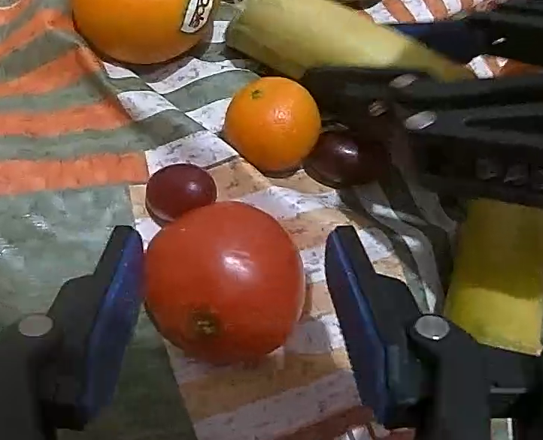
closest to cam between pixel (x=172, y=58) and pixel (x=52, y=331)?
pixel (x=52, y=331)
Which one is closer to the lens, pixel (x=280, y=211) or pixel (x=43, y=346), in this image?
pixel (x=43, y=346)
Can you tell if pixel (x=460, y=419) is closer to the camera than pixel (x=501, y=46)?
Yes.
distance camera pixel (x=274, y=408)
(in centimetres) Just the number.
13.1
